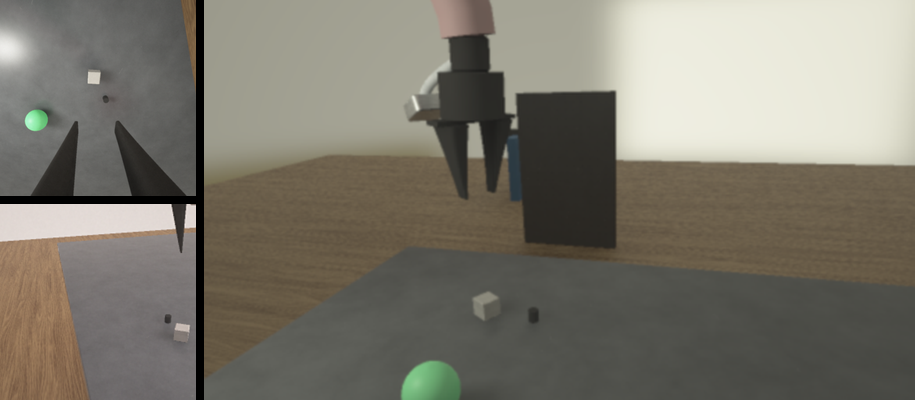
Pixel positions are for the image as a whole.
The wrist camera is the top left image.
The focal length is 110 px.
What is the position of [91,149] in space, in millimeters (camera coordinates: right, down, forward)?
(-27, 182, 396)

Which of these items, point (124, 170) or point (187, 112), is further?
point (124, 170)

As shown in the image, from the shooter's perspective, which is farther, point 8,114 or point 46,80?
point 8,114

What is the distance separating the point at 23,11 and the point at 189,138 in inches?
22.37

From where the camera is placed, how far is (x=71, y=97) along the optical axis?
0.303 m

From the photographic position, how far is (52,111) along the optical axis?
12.47 inches

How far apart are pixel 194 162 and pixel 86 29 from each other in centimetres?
57.2

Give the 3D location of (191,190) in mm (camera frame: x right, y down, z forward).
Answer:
(402, 402, 542)

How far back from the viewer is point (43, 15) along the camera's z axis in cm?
21.8

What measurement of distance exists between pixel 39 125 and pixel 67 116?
80 mm

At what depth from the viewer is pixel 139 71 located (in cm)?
28.7

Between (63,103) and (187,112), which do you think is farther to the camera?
(187,112)

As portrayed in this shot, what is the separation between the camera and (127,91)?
308mm

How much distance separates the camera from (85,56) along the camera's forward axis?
0.260 m

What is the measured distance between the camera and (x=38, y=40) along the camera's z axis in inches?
9.28

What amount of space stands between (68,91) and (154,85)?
22.3cm

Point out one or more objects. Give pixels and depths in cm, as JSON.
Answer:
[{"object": "cap", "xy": [105, 99], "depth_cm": 29.4}, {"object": "block", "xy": [93, 77], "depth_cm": 25.5}, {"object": "ball", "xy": [36, 120], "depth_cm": 26.7}]

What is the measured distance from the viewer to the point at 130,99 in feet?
1.046
